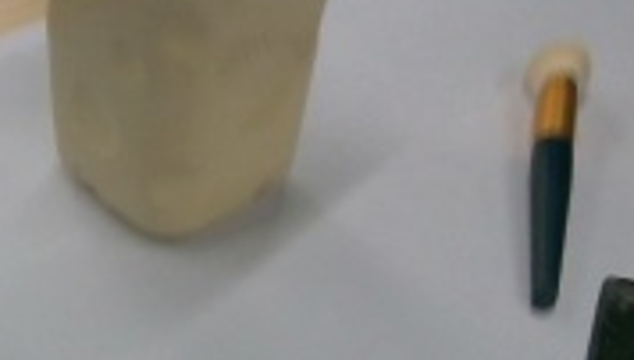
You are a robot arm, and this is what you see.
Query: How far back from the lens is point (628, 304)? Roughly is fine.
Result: 9 centimeters
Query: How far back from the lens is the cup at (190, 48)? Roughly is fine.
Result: 24 centimeters
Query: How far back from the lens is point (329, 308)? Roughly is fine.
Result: 29 centimeters
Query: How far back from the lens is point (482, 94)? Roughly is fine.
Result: 42 centimeters
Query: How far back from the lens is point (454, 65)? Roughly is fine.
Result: 44 centimeters
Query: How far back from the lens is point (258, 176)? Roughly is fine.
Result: 31 centimeters
